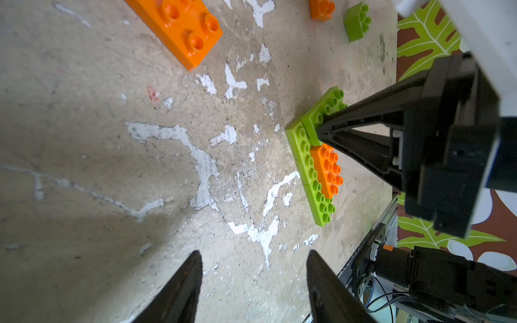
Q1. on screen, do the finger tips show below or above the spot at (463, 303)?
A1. Above.

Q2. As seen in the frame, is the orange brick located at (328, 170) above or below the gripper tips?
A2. Above.

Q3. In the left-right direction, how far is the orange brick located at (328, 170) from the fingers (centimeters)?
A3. Right: 7.9 centimeters.

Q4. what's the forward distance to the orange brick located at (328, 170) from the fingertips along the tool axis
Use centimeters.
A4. 10.8 centimeters.

